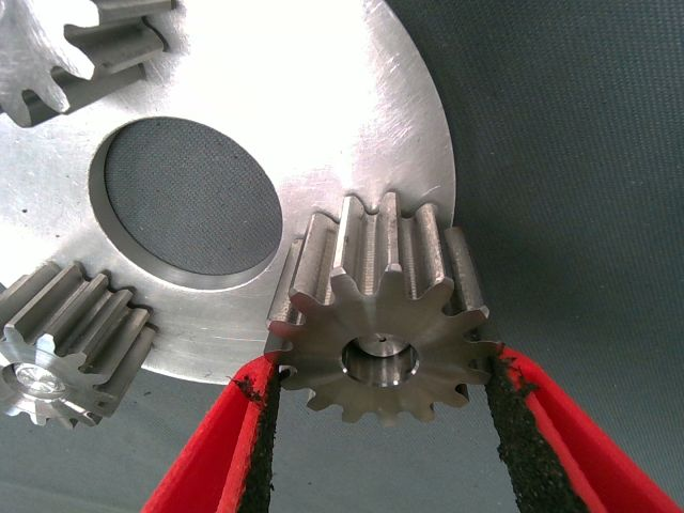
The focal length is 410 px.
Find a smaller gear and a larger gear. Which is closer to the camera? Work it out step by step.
Smaller gear: at (75, 342), depth ≈ 10.1 cm
Larger gear: at (364, 293), depth ≈ 7.6 cm
Depths: 7.6 < 10.1
Answer: larger gear
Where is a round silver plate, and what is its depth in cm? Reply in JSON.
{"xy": [319, 86], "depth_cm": 8.5}
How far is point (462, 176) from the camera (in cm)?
10.1
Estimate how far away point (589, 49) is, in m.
0.084
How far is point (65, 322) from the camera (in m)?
0.100
